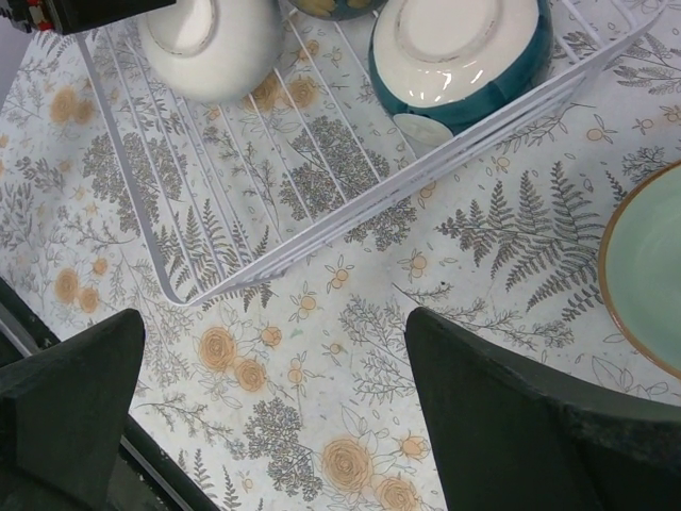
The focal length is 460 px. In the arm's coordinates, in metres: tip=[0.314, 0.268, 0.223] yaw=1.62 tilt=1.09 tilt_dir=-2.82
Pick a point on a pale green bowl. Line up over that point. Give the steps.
Pale green bowl: at (662, 244)
Where the gripper would land: (415, 321)
Gap right in the picture ≈ 0.149 m
Gap up in the picture ≈ 0.044 m
Picture right, in the arm's axes = (cos(yaw), sin(yaw)) = (cos(1.62), sin(1.62)) = (-0.049, 0.999)
Picture up, in the arm's axes = (-sin(yaw), cos(yaw)) = (-0.999, -0.049)
Move = gap right × picture right + gap up × picture up = 0.149 × (-0.049, 0.999) + 0.044 × (-0.999, -0.049) = (-0.051, 0.147) m
New position = tip + move = (0.314, 0.268) + (-0.051, 0.147) = (0.263, 0.415) m
Distance to move = √((-0.051)² + 0.147²) = 0.156 m
Lined up to begin with (within 0.02 m)? 0.156 ≥ 0.02, so no
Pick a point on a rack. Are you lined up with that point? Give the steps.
Rack: at (251, 185)
Where the gripper would land: (415, 321)
Gap right in the picture ≈ -0.139 m
Gap up in the picture ≈ 0.124 m
Picture right, in the arm's axes = (cos(yaw), sin(yaw)) = (cos(1.62), sin(1.62)) = (-0.049, 0.999)
Picture up, in the arm's axes = (-sin(yaw), cos(yaw)) = (-0.999, -0.049)
Move = gap right × picture right + gap up × picture up = -0.139 × (-0.049, 0.999) + 0.124 × (-0.999, -0.049) = (-0.117, -0.145) m
New position = tip + move = (0.314, 0.268) + (-0.117, -0.145) = (0.197, 0.123) m
Distance to move = √((-0.117)² + (-0.145)²) = 0.186 m
Lined up (within 0.02 m)? 0.186 ≥ 0.02, so no
